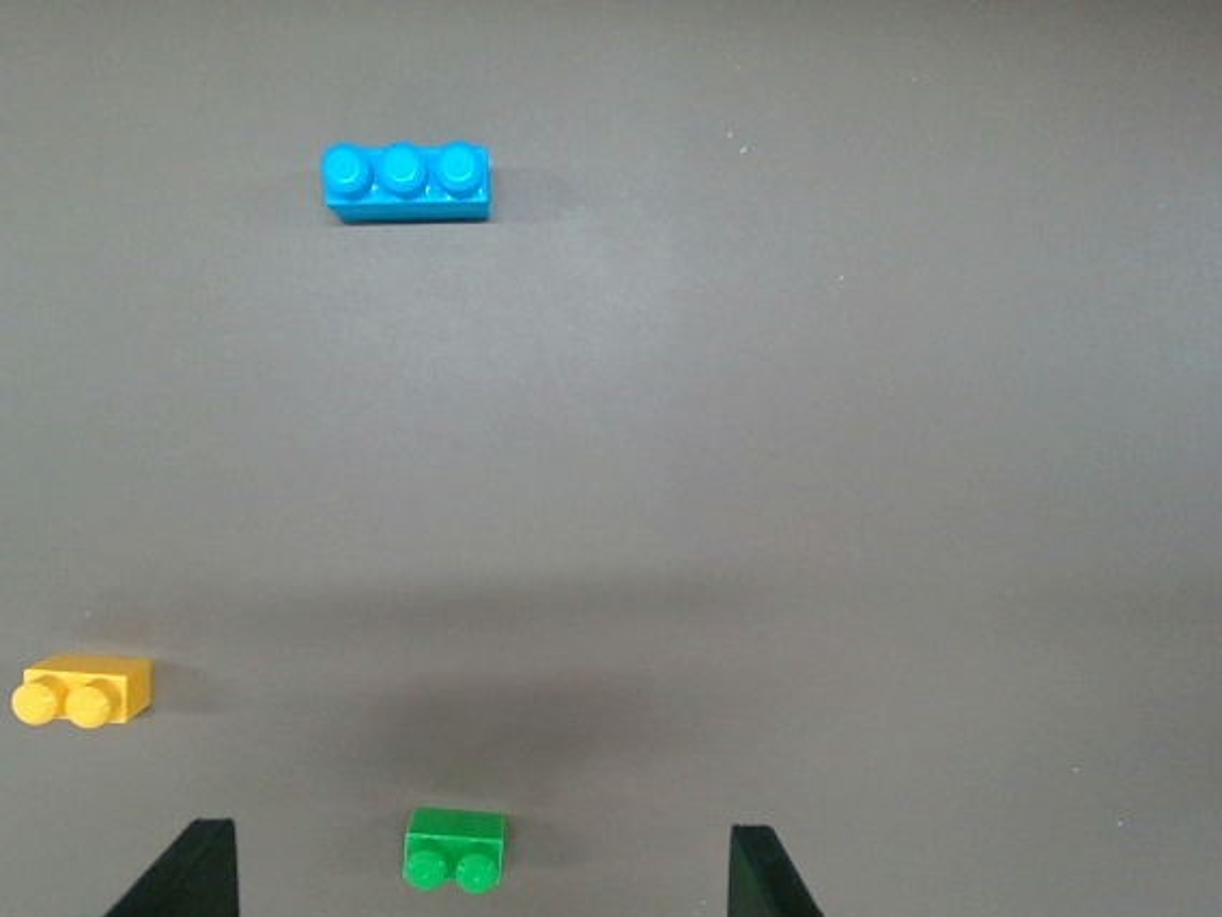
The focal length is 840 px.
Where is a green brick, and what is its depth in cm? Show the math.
Pixel: (450, 844)
Edges: (404, 848), (501, 852)
Size in pixels = sqrt((501 - 404)^2 + (852 - 848)^2) = 97 px
Physical size: about 6.1 cm
Distance from the camera = focal length * physical size / size in pixels = 840 * 6.1 / 97 = 52.8 cm
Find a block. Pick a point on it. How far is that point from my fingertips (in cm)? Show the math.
Where the fingertips would meet: at (487, 841), depth: about 16.4 cm
Block: at (401, 181), depth: about 46.2 cm
Ahead = object depth - fingertip depth = 46.2 - 16.4 = 29.8 cm
Right of the fingertips: about -6.7 cm
Down from the fingertips: about -25.3 cm
Total distance = sqrt(ahead^2 + right^2 + down^2) = sqrt(29.8^2 + (-6.7)^2 + (-25.3)^2) = 39.7 cm
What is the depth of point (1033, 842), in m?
0.59
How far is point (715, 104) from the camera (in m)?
0.51
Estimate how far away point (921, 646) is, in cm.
56.4
